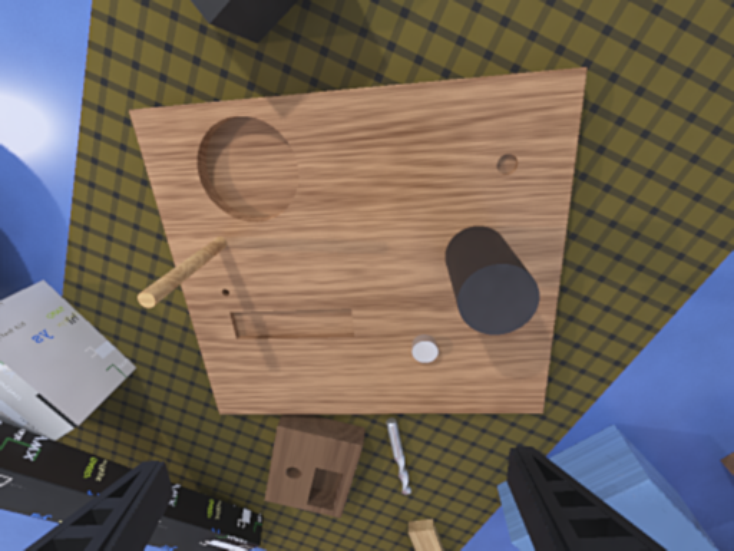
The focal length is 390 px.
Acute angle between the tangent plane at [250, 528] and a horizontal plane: 90 degrees
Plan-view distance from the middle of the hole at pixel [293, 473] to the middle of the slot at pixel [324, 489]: 2.5 centimetres
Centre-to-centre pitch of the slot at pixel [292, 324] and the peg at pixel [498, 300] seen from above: 10.6 centimetres
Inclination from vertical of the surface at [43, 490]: 71 degrees
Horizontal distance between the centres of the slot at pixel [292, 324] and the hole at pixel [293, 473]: 11.4 centimetres
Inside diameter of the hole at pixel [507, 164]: 0.9 centimetres
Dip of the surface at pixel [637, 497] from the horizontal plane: 1 degree
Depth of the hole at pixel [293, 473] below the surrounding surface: 0.5 centimetres
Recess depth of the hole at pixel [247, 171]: 1.0 centimetres
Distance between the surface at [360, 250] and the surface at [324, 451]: 13.9 centimetres
